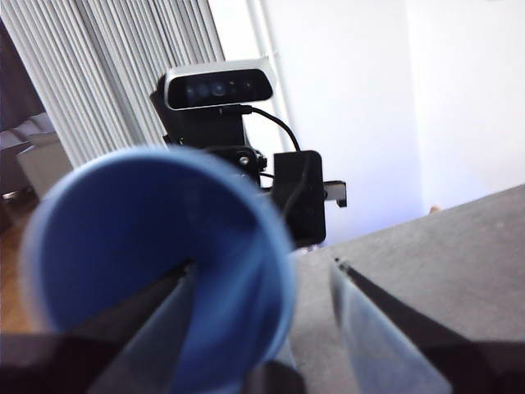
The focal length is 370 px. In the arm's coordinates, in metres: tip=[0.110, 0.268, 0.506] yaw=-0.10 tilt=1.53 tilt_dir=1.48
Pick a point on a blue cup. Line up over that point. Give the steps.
Blue cup: at (157, 247)
Spot straight below the gripper: (268, 267)
Error right in the picture ≈ -0.049 m
Error up in the picture ≈ 0.026 m
Picture right, in the arm's axes = (cos(yaw), sin(yaw)) = (cos(-0.10), sin(-0.10)) = (0.995, -0.100)
Picture up, in the arm's axes = (-sin(yaw), cos(yaw)) = (0.100, 0.995)
Move = error right × picture right + error up × picture up = -0.049 × (0.995, -0.100) + 0.026 × (0.100, 0.995) = (-0.046, 0.031) m
New position = tip + move = (0.110, 0.268) + (-0.046, 0.031) = (0.064, 0.299) m
Distance to move = √((-0.046)² + 0.031²) = 0.055 m
Lined up before moving (within 0.02 m)? 0.055 ≥ 0.02, so no
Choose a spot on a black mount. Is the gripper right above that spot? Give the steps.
Black mount: at (205, 126)
Spot straight below the gripper: (268, 267)
Error right in the picture ≈ -0.040 m
Error up in the picture ≈ 0.145 m
Picture right, in the arm's axes = (cos(yaw), sin(yaw)) = (cos(-0.10), sin(-0.10)) = (0.995, -0.100)
Picture up, in the arm's axes = (-sin(yaw), cos(yaw)) = (0.100, 0.995)
Move = error right × picture right + error up × picture up = -0.040 × (0.995, -0.100) + 0.145 × (0.100, 0.995) = (-0.025, 0.148) m
New position = tip + move = (0.110, 0.268) + (-0.025, 0.148) = (0.085, 0.416) m
Distance to move = √((-0.025)² + 0.148²) = 0.150 m
Lined up (within 0.02 m)? 0.150 ≥ 0.02, so no
